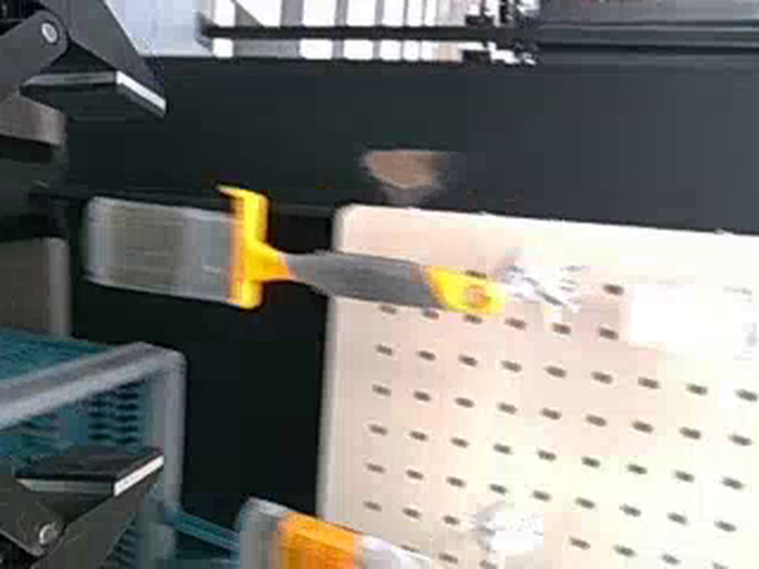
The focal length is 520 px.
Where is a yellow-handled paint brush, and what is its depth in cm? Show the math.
Location: (179, 252)
Opposite edges: (88, 223), (503, 290)
Span in the image = sqrt((503 - 88)**2 + (290 - 223)**2) = 420 px
Real span ~ 24.2 cm
Distance = focal length * real span / span in the image = 520 * 24.2 / 420 = 30.0 cm
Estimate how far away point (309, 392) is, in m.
0.41
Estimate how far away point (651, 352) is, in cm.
33.1
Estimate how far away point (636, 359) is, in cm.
33.2
